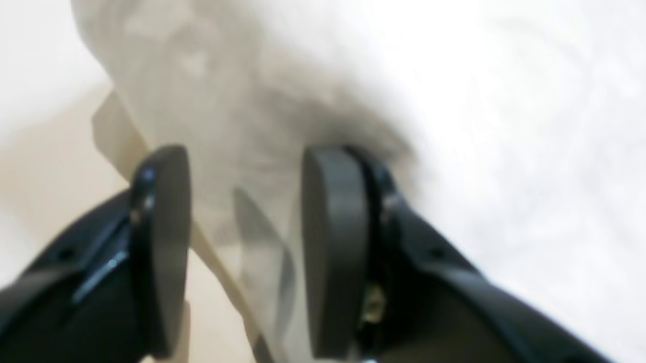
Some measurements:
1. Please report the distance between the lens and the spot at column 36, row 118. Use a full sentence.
Relative to the camera, the spot at column 36, row 118 sits at a depth of 0.18 meters.
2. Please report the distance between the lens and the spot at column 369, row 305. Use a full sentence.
Relative to the camera, the spot at column 369, row 305 sits at a depth of 0.09 meters.
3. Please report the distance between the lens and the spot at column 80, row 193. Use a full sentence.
Relative to the camera, the spot at column 80, row 193 sits at a depth of 0.17 meters.
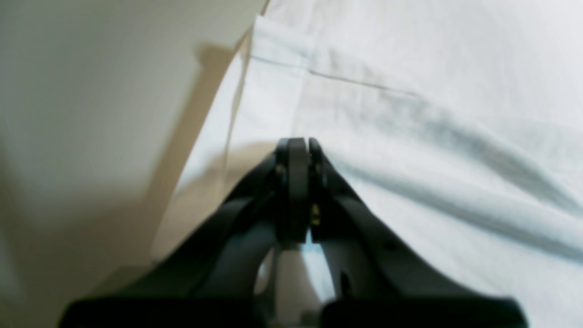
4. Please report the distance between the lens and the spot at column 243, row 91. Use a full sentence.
Relative to the camera, the spot at column 243, row 91 sits at a depth of 0.14 meters.
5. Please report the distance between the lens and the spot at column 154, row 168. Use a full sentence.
Relative to the camera, the spot at column 154, row 168 sits at a depth of 0.13 meters.
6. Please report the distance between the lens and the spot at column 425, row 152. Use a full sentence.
Relative to the camera, the spot at column 425, row 152 sits at a depth of 0.13 meters.
